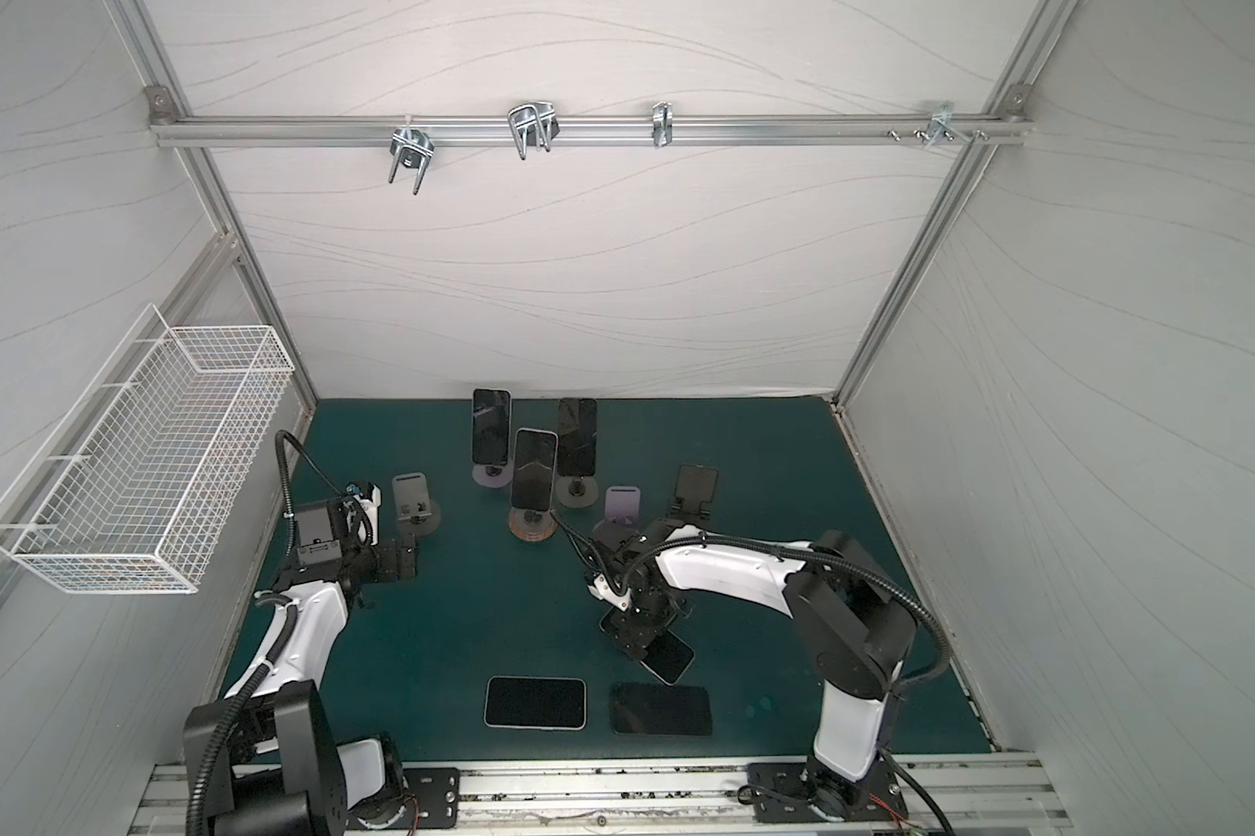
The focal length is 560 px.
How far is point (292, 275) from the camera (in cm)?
103.7
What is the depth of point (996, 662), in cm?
85.9
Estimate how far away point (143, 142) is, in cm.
78.6
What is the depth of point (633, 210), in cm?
94.2
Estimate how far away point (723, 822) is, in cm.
74.2
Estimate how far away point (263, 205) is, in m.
0.93
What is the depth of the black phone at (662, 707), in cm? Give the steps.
Physical span ≈ 14.9 cm
Opposite edges: (612, 707), (711, 707)
Apparent span = 711 - 612 = 99 px
Distance from the camera = focal length * physical span / apparent span = 560 * 14.9 / 99 = 84.3 cm
